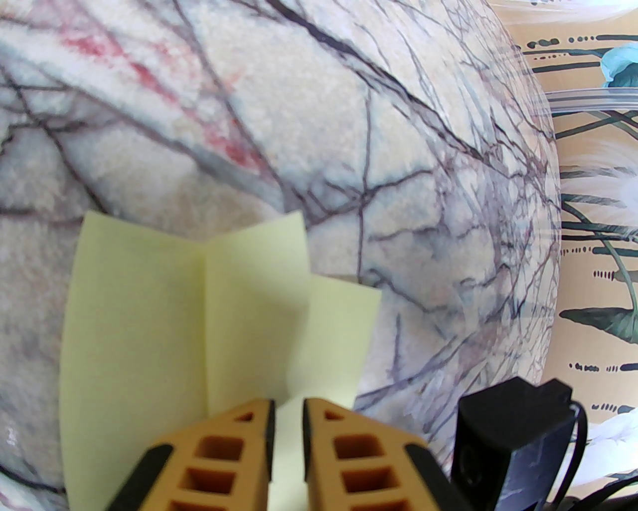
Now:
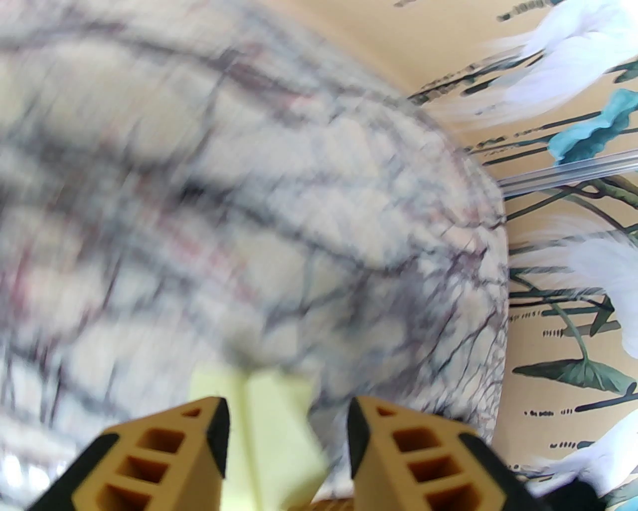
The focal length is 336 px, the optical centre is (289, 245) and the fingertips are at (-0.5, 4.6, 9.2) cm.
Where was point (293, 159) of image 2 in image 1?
out of view
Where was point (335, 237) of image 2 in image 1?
[410, 70]
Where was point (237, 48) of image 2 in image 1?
out of view
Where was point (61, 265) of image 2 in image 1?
out of view
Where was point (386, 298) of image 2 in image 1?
[477, 192]
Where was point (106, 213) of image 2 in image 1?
out of view
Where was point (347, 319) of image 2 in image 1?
[437, 216]
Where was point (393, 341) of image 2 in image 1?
[485, 262]
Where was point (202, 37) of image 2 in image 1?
out of view
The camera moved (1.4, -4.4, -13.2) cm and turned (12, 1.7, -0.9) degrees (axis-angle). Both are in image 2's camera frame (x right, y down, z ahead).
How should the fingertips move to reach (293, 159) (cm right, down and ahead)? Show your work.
Same point in image 1: out of view, so can't triangulate
Depth by eye ≈ 26.0 cm
Right of the camera ≈ 0.4 cm
Down from the camera ≈ -6.8 cm
Offset = (right, down, depth) - fingertips = (0.4, -6.8, 26.0) - (-0.5, 4.6, 9.2) = (0.9, -11.4, 16.8) cm
If I closed now, would that point be between the fingertips? no
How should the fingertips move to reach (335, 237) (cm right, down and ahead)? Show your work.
Same point in image 1: (410, 70)
Lens distortion: too large to triangulate
Depth by eye ≈ 27.7 cm
Right of the camera = (x - centre x) * depth / focal length = (335 - 289) * 27.7 / 336 = 3.8 cm
Down from the camera = (y - centre y) * depth / focal length = (237 - 245) * 27.7 / 336 = -0.7 cm
Offset = (right, down, depth) - fingertips = (3.8, -0.7, 27.7) - (-0.5, 4.6, 9.2) = (4.3, -5.3, 18.5) cm
If I closed now, would that point be between the fingertips? no
